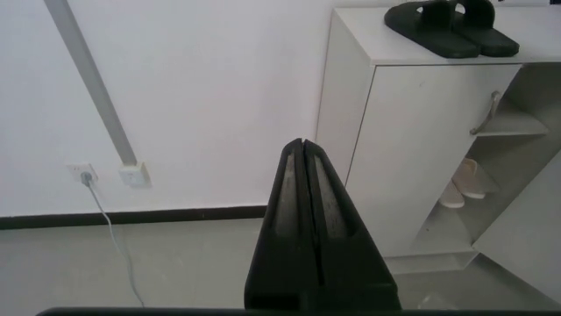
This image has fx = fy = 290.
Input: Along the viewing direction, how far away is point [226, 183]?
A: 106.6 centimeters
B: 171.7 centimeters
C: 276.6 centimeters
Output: A
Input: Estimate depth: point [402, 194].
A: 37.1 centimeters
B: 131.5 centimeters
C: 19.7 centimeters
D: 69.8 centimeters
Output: D
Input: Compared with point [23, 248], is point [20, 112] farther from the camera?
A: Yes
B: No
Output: B
